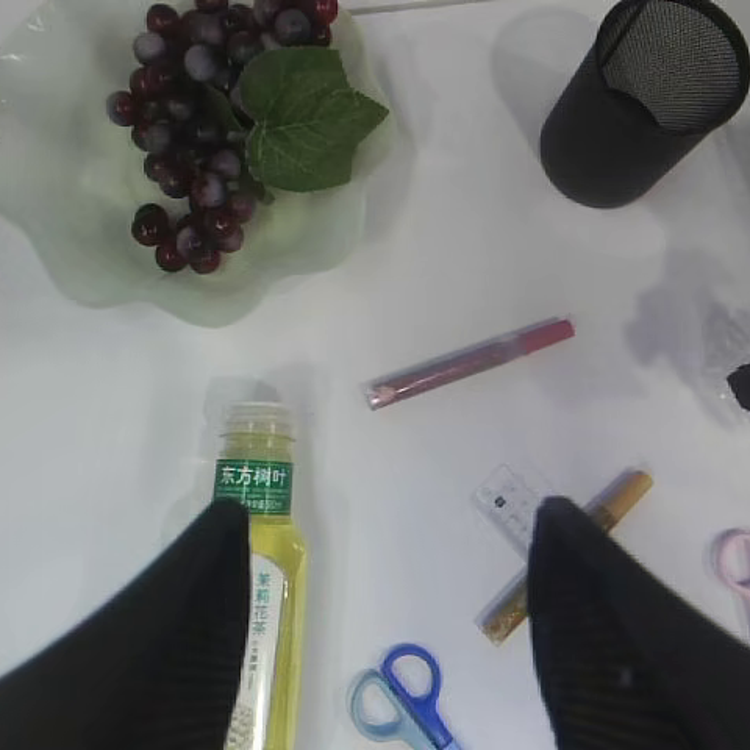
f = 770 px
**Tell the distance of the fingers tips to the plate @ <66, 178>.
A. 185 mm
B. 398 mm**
B.

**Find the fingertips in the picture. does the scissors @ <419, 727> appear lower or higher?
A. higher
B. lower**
B.

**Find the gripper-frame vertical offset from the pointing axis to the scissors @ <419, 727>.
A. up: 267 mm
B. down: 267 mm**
B.

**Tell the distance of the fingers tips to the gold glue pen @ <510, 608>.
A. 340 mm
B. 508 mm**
A.

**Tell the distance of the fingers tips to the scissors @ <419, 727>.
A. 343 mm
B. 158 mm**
A.

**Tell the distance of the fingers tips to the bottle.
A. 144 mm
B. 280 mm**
B.

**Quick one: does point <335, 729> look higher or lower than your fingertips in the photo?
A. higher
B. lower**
B.

